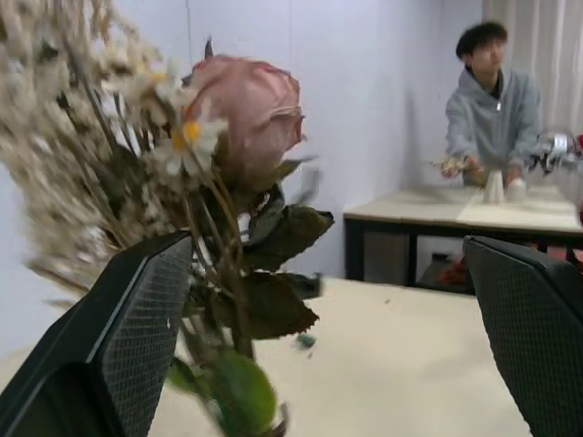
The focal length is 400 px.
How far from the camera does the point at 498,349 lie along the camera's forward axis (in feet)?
0.283

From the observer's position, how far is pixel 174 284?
88mm

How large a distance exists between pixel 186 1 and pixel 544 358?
840 mm

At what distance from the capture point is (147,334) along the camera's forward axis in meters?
0.073

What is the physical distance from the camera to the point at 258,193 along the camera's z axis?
0.525 ft

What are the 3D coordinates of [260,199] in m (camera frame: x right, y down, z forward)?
(-0.012, -0.008, 0.162)

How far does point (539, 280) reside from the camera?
7.2 cm

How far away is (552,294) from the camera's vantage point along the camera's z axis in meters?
0.068

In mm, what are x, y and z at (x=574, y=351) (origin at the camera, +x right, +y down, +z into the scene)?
(45, 21, 63)

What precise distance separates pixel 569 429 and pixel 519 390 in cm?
1.4

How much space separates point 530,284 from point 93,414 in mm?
78

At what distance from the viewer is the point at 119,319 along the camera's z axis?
2.52 inches

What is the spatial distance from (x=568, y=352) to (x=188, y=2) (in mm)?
848

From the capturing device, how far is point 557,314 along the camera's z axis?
67 mm

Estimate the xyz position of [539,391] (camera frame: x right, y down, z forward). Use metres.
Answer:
(0.045, 0.032, 0.071)

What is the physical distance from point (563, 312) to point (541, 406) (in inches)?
0.77

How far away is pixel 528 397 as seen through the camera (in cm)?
7.5
